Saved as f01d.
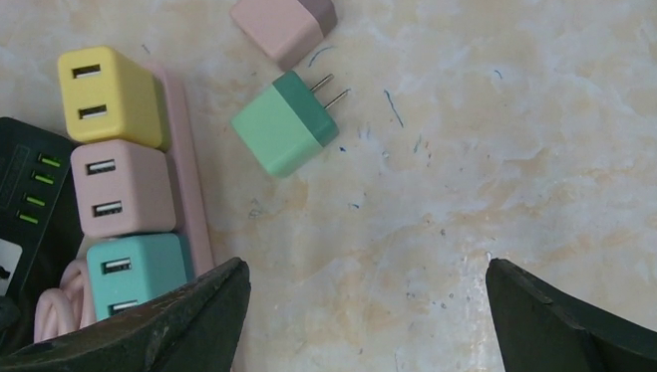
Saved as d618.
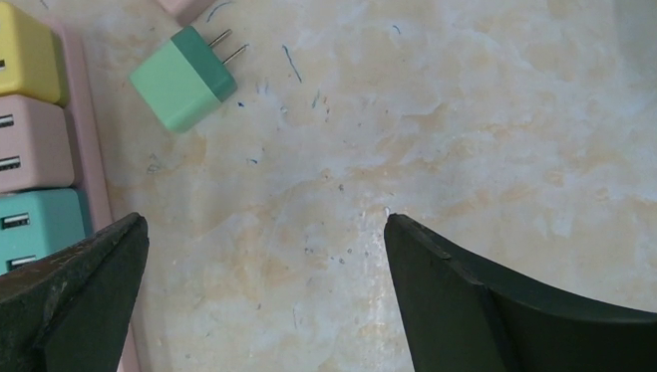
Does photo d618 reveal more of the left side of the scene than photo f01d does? no
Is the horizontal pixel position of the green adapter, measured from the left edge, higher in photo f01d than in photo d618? yes
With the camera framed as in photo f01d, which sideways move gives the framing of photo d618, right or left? right
